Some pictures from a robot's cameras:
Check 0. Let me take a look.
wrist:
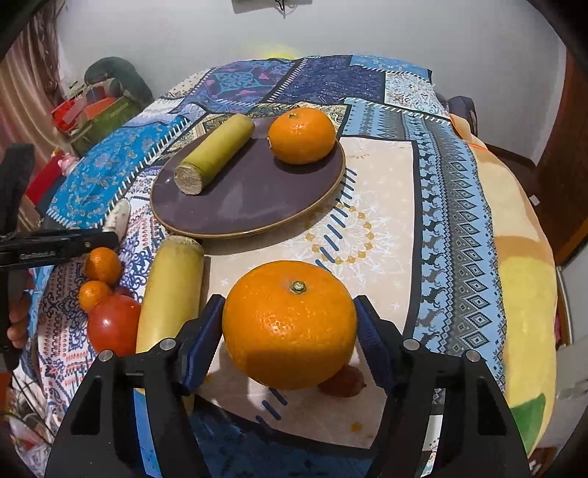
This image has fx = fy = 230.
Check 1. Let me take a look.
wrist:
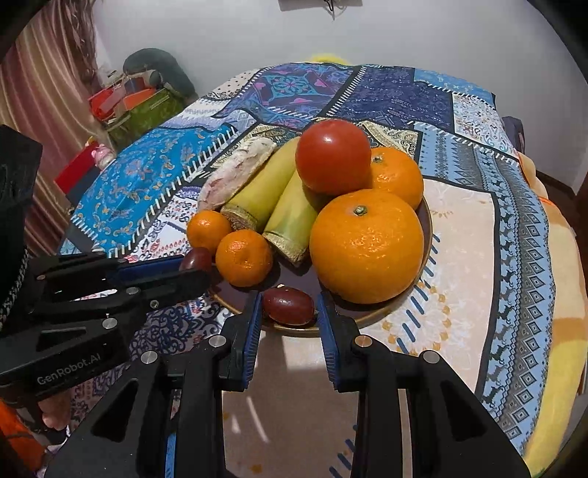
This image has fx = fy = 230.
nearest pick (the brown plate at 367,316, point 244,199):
The brown plate at 367,316
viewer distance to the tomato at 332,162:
11.7 cm
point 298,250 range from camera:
14.1 cm
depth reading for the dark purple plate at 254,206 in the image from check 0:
18.6 cm
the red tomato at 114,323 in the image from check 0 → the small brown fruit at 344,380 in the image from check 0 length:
13.8 cm
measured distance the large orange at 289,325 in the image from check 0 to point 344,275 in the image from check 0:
7.8 cm
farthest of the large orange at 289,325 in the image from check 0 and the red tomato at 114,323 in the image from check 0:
The red tomato
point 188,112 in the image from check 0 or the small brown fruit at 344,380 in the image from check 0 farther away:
Point 188,112 in the image from check 0
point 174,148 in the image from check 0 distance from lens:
28.5 cm
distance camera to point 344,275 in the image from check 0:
15.0 cm
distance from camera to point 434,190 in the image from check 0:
17.8 cm
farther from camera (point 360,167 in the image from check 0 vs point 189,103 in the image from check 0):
Point 189,103 in the image from check 0
